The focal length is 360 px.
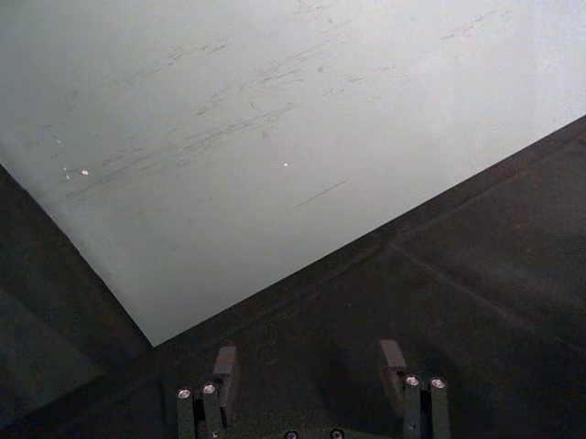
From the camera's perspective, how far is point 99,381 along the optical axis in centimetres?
40.1

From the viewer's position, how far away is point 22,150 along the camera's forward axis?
571 millimetres

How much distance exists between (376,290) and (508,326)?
117 mm

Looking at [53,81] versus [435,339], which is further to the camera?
[53,81]

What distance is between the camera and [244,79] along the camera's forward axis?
644 mm

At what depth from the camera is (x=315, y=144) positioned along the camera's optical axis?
72.8cm

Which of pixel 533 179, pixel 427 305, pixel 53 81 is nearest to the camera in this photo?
pixel 427 305

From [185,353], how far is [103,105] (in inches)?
16.98

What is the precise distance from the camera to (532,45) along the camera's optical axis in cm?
83.4

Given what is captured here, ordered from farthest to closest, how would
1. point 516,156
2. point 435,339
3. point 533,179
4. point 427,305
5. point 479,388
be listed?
1. point 516,156
2. point 533,179
3. point 427,305
4. point 435,339
5. point 479,388

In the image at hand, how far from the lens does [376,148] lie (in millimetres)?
778

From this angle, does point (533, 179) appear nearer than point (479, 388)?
No

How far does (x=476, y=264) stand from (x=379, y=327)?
0.383ft

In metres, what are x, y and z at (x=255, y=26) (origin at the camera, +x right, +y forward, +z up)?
(-0.068, 0.623, 0.325)

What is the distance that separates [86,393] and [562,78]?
1165mm

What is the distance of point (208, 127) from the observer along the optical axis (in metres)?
0.650

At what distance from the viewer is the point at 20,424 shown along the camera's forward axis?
38.9 centimetres

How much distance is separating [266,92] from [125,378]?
0.506 metres

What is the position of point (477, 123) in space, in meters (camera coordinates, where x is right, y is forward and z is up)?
(0.433, 0.848, 0.216)

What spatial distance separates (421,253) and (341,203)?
0.414 m

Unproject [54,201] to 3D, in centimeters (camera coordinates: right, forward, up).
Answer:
(-40.8, 60.8, 2.1)

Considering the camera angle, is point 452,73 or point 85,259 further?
point 452,73

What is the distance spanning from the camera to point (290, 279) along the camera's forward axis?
0.426 meters
